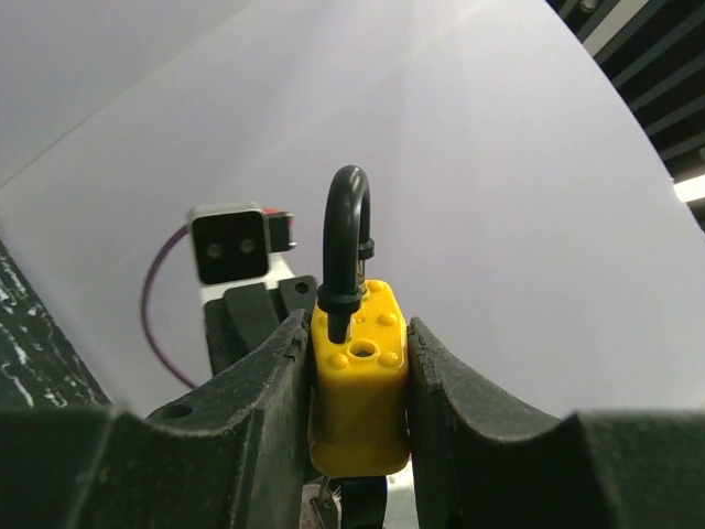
<question>Distance from the surface at (2, 280) to the surface at (459, 292)? Use cm. Round it. Digits only.</question>
<answer>71</answer>
<question>Distance from the surface at (351, 432) to the shackle @ (345, 237)? Use cm. Round it. Digits only.</question>
<answer>5</answer>
<question>Distance from the surface at (342, 217) to the surface at (166, 42)? Use cm. Round it. Digits only.</question>
<answer>84</answer>
<question>Distance from the surface at (281, 352) to the surface at (575, 94)? Use cm. Round it. Digits only.</question>
<answer>81</answer>
